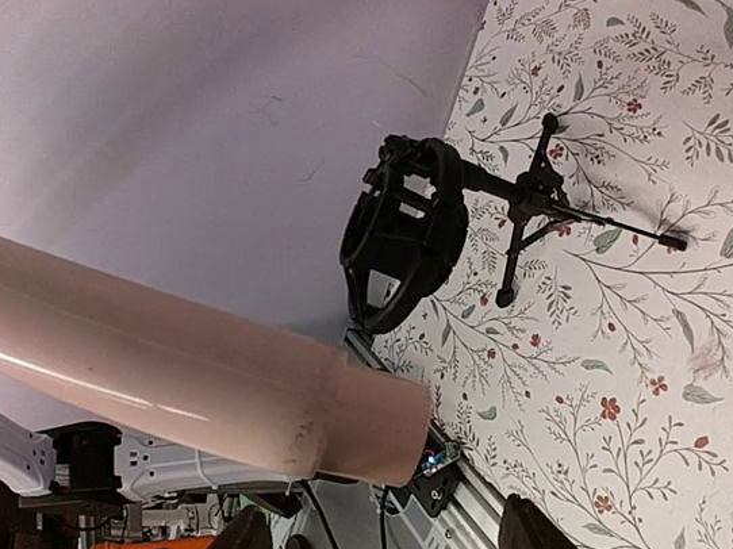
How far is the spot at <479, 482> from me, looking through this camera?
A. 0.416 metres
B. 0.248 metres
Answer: A
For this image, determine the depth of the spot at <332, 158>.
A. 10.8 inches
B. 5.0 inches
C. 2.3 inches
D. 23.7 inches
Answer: D
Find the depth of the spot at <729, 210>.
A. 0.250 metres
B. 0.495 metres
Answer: A
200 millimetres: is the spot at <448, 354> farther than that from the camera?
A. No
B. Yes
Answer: B
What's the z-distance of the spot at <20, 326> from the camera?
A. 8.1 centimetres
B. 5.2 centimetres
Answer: A
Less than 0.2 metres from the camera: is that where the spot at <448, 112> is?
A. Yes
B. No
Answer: B
